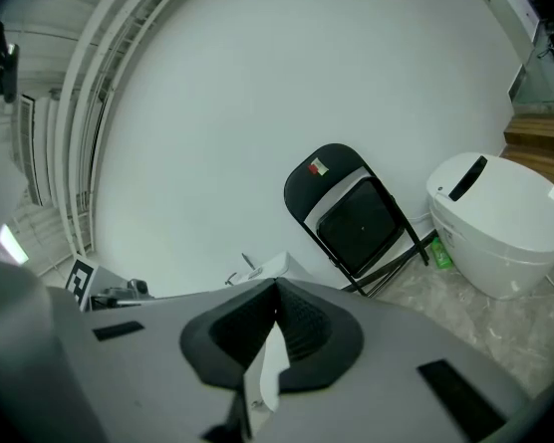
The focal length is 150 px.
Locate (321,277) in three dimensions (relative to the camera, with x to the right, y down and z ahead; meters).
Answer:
(0.322, 0.410, 1.062)

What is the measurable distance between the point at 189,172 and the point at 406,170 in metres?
1.327

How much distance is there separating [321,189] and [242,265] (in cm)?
79.2

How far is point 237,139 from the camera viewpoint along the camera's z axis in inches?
29.64

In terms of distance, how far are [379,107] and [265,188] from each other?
769 mm

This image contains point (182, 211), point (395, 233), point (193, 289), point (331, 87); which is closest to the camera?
point (331, 87)

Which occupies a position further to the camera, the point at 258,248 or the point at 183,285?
the point at 183,285

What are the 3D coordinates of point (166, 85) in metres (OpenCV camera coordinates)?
(-0.760, -0.915, 0.638)

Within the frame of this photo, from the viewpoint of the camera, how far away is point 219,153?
31.56 inches

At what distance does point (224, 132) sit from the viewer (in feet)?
2.446

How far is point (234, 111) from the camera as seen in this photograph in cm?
68.7

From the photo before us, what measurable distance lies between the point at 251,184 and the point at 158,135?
2.626 ft

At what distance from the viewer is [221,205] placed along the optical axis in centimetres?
94.0

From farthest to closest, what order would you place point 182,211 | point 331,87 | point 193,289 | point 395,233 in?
1. point 193,289
2. point 182,211
3. point 395,233
4. point 331,87

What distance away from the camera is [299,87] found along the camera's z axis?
58.7 cm

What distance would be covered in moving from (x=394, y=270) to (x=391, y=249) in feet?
0.615

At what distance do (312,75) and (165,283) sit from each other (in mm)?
2242

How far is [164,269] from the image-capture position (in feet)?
4.416

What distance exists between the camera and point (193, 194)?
0.941 metres

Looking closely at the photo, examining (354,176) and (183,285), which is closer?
(354,176)

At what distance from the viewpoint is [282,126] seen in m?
0.690

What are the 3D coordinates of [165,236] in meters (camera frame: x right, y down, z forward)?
(-0.973, 0.152, 1.152)

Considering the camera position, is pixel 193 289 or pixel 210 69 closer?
pixel 210 69
